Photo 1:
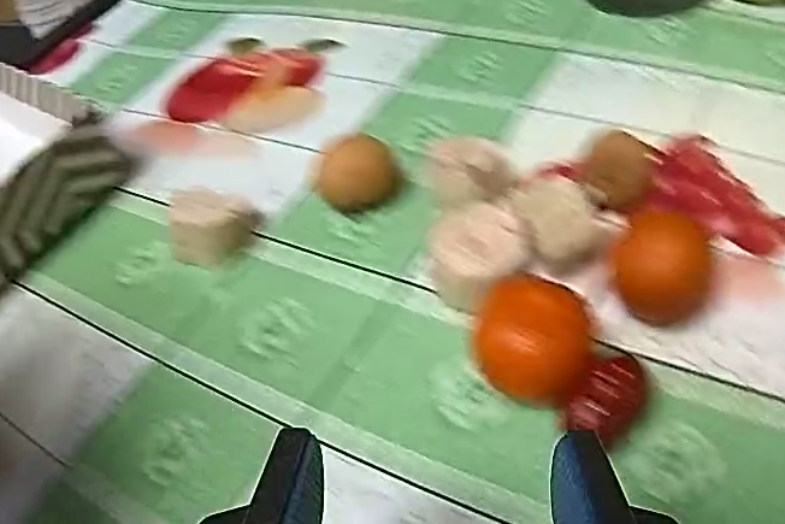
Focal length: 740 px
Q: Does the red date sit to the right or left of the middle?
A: Right.
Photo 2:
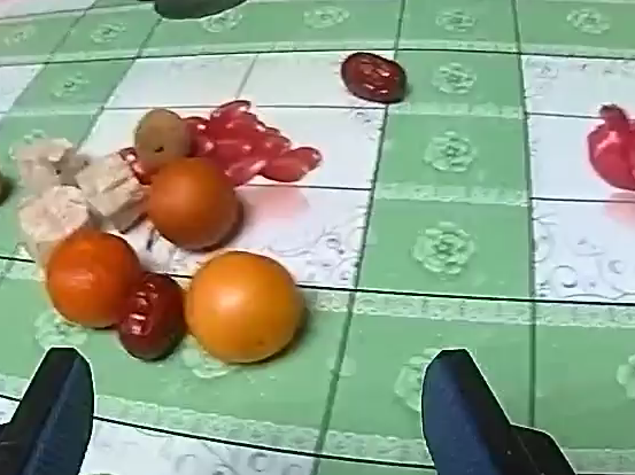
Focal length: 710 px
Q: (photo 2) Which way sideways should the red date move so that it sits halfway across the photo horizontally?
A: Right.
